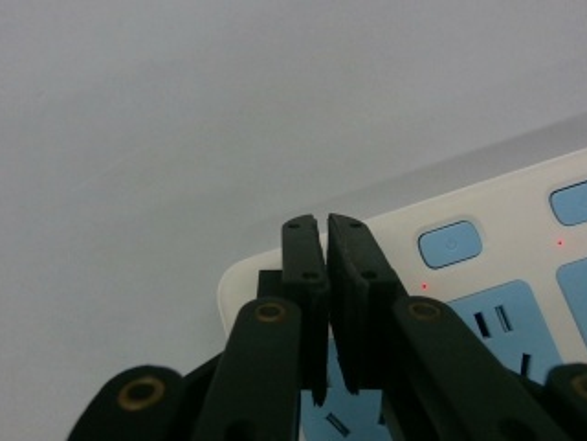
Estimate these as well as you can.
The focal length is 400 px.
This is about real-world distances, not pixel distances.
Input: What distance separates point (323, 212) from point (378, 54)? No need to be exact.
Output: The distance is about 3in.
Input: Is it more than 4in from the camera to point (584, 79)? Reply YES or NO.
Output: YES
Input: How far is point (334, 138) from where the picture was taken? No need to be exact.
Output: Point (334, 138) sits about 6in away.
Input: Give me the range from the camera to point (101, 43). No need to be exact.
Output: Estimated at 7in.
